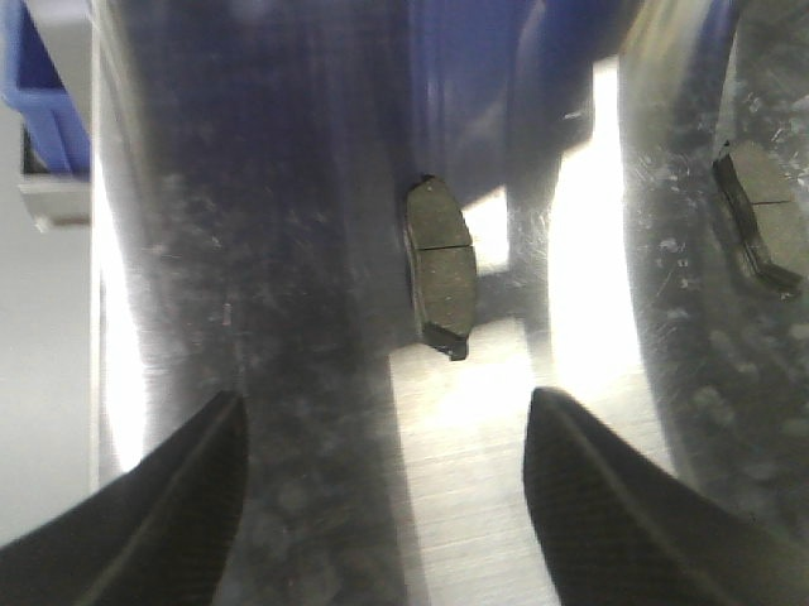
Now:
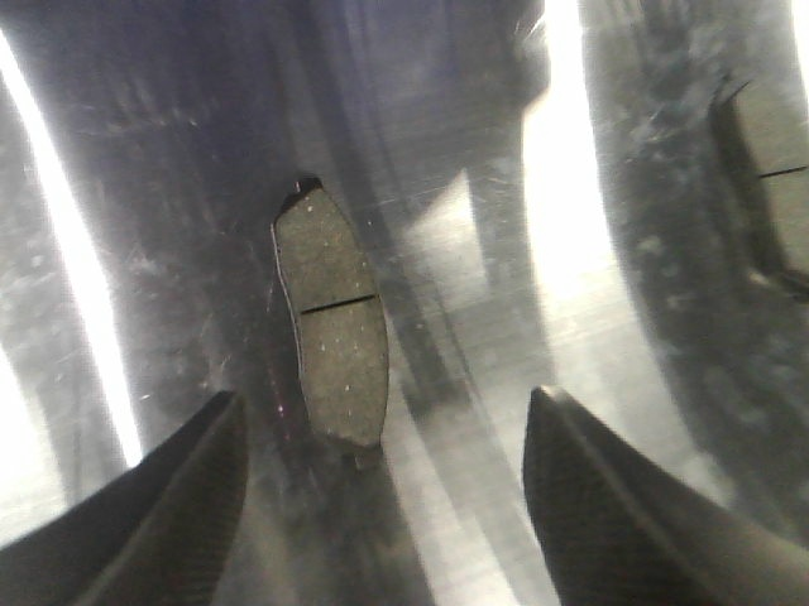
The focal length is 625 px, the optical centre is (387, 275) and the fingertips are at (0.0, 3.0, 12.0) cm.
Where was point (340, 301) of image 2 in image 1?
[447, 246]
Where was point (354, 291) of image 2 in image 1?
[456, 240]
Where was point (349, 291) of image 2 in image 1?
[453, 240]
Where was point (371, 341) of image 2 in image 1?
[466, 271]
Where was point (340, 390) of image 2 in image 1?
[444, 299]
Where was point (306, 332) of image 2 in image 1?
[423, 261]
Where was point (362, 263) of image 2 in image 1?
[462, 224]
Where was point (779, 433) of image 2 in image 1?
[767, 382]
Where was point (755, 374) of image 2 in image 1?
[749, 339]
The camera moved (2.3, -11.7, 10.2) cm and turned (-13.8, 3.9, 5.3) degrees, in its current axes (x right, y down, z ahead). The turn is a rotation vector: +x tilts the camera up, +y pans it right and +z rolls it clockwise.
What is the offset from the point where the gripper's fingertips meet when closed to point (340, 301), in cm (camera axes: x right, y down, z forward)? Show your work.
Match in image 1: (447, 246)
Lens distortion: small
With the camera's turn undone = (447, 246) rotated by (13.8, -3.9, -5.3) degrees = (396, 87)
Disparity in y = 87 − 301 = -214 px
Pixels from centre = 87 − 275 = -188 px
Depth = (focal length × move down − pixels from centre × move ahead) ÷ disparity = (625 × (-11.7) − (-188) × 10.2) ÷ (-214) = (-7312.5 − (-1917.6)) ÷ (-214) = -5394.9 ÷ (-214) = 25.2 cm
Right of the camera = (x − centre x) × depth ÷ focal length = (340 − 387) × 25.2 ÷ 625 = -1.9 cm
Down from the camera = (y − centre y) × depth ÷ focal length = (301 − 275) × 25.2 ÷ 625 = 1.0 cm
Offset = (right, down, depth) − fingertips = (-1.9, 1.0, 25.2) − (0.0, 3.0, 12.0) = (-1.9, -2.0, 13.2) cm
Between the fingers? no
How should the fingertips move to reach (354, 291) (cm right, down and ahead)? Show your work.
Match in image 1: (456, 240)
Lens distortion: small
With the camera's turn undone = (456, 240) rotated by (13.8, -3.9, -5.3) degrees = (404, 80)
Disparity in y = 80 − 291 = -211 px
Pixels from centre = 80 − 275 = -195 px
Depth = (focal length × move down − pixels from centre × move ahead) ÷ disparity = (625 × (-11.7) − (-195) × 10.2) ÷ (-211) = (-7312.5 − (-1989)) ÷ (-211) = -5323.5 ÷ (-211) = 25.2 cm
Right of the camera = (x − centre x) × depth ÷ focal length = (354 − 387) × 25.2 ÷ 625 = -1.3 cm
Down from the camera = (y − centre y) × depth ÷ focal length = (291 − 275) × 25.2 ÷ 625 = 0.6 cm
Offset = (right, down, depth) − fingertips = (-1.3, 0.6, 25.2) − (0.0, 3.0, 12.0) = (-1.3, -2.4, 13.2) cm
Between the fingers? no
